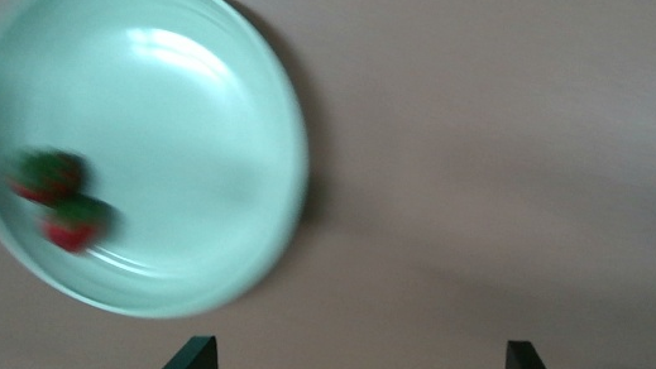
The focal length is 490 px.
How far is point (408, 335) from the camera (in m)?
0.309
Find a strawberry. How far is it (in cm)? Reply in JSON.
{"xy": [76, 221], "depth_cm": 28.5}
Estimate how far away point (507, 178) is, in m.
0.286
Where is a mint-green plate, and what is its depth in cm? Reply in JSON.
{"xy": [124, 66], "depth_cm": 28.6}
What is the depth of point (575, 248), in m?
0.291
